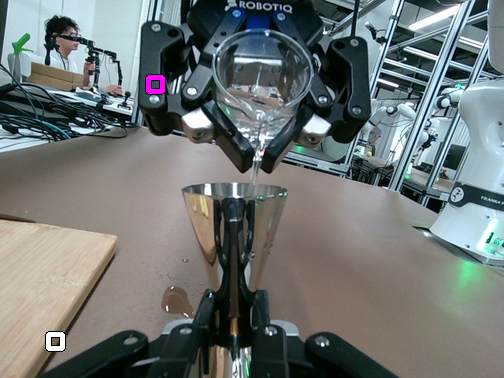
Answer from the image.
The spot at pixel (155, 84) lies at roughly 18.4 centimetres from the camera.
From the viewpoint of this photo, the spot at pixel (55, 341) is 20.0 centimetres away.
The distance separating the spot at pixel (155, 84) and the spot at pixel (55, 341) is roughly 17.9 centimetres.
